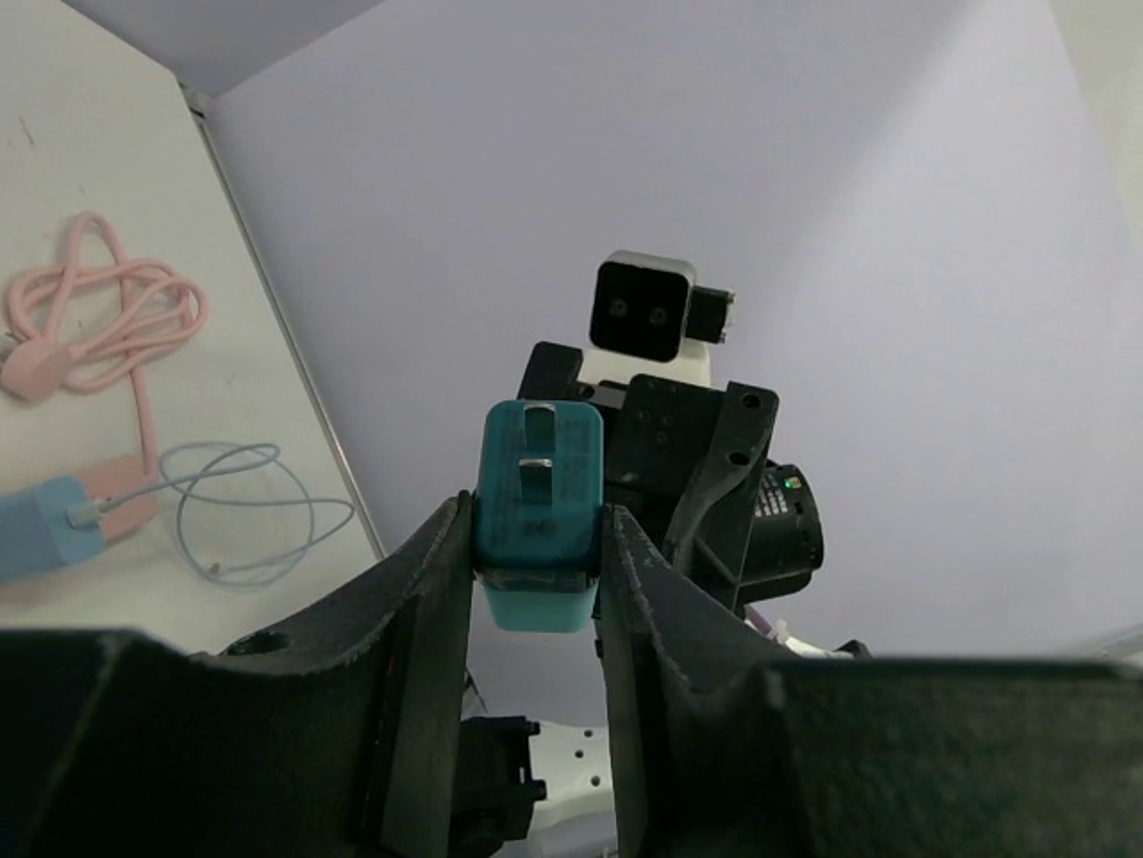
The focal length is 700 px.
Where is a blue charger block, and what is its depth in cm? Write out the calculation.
Pixel: (542, 460)
Edges: (476, 512), (599, 519)
Size in the image = sqrt((599 - 476)^2 + (519 - 512)^2) = 123 px
Actual size ≈ 2.6 cm
Depth = focal length * actual size / size in the image = 700 * 2.6 / 123 = 14.8 cm
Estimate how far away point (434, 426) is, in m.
0.815
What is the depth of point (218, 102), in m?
0.831
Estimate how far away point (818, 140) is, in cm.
74.2
